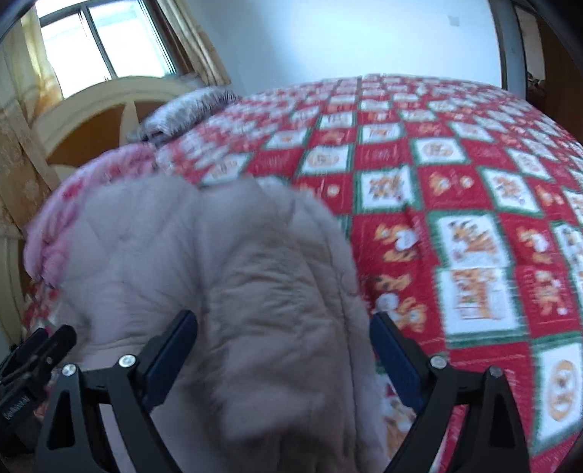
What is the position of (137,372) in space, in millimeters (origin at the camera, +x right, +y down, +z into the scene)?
(-52, 45, 55)

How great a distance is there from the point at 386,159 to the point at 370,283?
215mm

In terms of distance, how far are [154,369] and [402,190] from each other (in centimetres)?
28.6

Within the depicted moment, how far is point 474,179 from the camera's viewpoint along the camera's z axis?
0.753ft

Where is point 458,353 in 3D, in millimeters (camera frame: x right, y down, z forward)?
(120, 80, 118)

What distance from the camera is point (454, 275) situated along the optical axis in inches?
6.32

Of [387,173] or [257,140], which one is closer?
[387,173]

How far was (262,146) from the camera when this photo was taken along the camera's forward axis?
17.87 inches

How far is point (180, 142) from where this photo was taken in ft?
2.67

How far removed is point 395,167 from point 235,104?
1.10 meters

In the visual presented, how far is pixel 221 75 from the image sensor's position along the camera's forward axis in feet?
4.73

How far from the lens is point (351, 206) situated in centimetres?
26.7

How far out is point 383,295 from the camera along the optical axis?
6.94 inches

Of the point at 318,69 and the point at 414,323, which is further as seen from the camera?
the point at 318,69

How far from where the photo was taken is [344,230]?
242 mm

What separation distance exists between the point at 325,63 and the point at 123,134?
1584 millimetres

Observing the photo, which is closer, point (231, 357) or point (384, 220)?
point (231, 357)

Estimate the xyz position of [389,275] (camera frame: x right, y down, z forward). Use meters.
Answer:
(0.085, 0.033, 0.187)

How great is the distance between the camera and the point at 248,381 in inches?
3.56

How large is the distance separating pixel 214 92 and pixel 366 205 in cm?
125.4

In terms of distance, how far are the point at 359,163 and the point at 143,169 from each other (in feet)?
2.02

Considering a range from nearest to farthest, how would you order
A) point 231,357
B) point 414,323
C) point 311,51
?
point 231,357 < point 414,323 < point 311,51

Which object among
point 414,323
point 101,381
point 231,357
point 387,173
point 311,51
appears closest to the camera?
point 101,381
